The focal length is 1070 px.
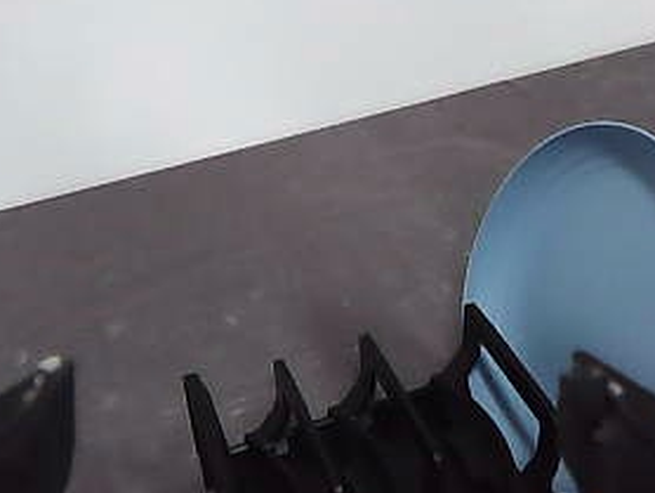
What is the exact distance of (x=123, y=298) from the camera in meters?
0.777

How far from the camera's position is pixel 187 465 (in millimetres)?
644

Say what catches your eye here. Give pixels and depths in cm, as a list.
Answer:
- rack (347, 491): 59.0 cm
- blue plate (597, 281): 60.6 cm

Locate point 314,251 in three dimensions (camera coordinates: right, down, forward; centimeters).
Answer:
(-1.0, 0.3, 80.5)

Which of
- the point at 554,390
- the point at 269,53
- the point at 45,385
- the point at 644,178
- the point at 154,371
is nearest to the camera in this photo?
the point at 45,385

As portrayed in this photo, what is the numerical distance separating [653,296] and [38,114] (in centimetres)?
51.9

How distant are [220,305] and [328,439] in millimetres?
173

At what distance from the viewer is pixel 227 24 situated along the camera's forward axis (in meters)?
0.876

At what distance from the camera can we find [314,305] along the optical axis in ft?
2.473

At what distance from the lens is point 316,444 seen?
0.550m

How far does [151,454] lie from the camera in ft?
2.143

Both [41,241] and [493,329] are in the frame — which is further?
[41,241]

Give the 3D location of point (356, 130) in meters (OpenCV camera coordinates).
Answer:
(0.026, -0.103, 0.945)

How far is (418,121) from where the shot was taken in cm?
95.2

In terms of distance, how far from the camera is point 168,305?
0.766m

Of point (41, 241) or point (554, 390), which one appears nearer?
point (554, 390)

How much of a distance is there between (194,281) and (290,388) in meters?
0.221

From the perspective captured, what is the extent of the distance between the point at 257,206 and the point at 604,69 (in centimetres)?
36.5
